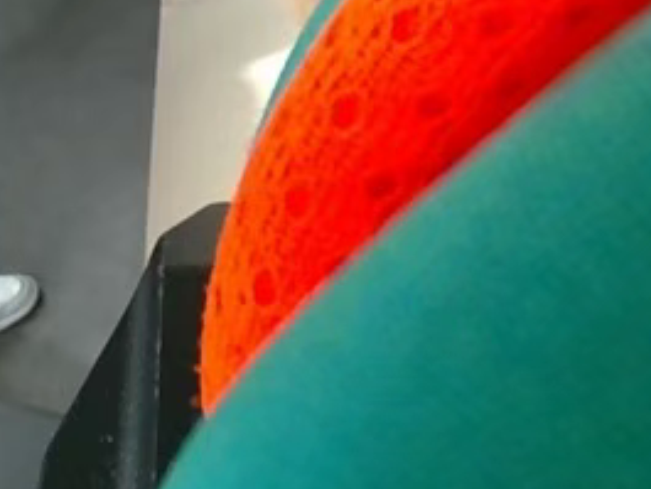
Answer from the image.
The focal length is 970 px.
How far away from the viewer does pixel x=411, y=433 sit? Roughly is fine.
56 millimeters.
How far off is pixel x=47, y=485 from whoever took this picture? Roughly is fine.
75 millimeters.
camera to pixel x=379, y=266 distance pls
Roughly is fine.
59 millimeters.
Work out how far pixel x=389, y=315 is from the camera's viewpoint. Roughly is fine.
57 millimeters.
